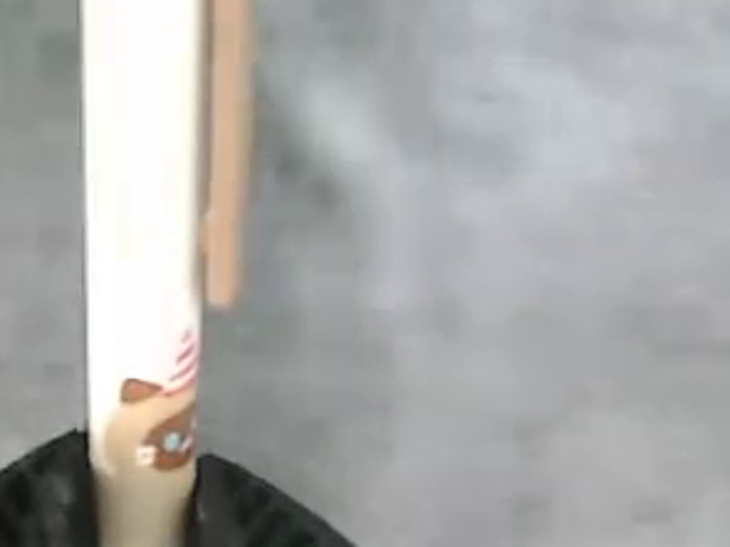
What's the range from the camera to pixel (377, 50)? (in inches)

4.6 inches

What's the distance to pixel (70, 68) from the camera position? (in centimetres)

11.4 centimetres

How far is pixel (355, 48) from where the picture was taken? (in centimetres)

11.6 centimetres

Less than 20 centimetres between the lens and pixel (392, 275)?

yes

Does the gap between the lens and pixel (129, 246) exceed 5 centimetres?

yes

